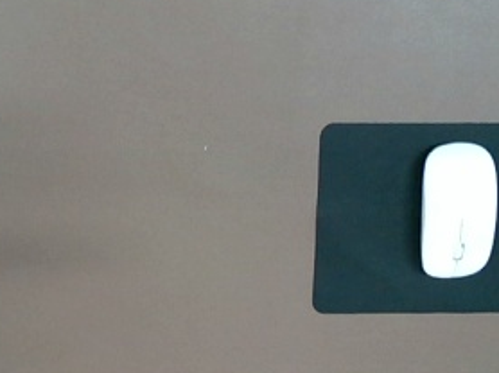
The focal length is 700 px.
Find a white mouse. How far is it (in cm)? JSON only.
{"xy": [458, 180], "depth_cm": 54.3}
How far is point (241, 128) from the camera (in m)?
0.548
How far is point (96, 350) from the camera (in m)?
0.598
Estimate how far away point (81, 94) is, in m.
0.541
